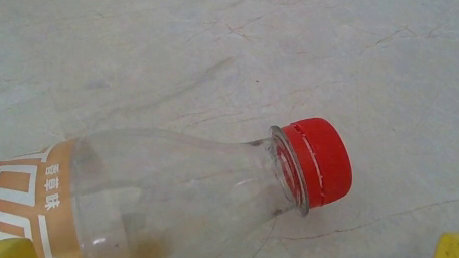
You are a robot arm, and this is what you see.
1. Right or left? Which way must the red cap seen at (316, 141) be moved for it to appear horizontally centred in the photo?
left
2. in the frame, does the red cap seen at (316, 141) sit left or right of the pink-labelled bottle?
right
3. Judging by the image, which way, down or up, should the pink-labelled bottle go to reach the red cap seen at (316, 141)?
up
